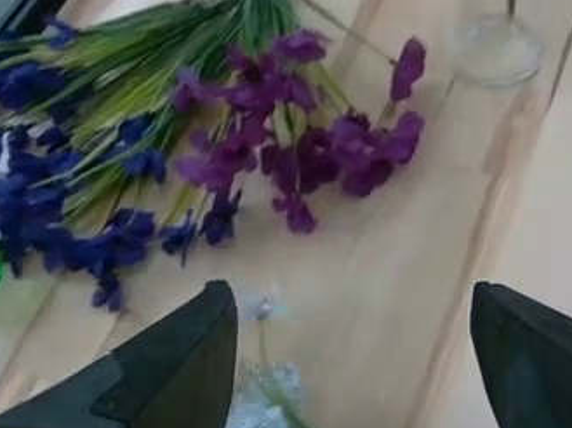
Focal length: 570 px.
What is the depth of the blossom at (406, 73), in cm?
32.1
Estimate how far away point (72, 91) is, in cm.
37.2
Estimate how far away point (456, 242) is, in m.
0.290
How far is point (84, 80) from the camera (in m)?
0.373
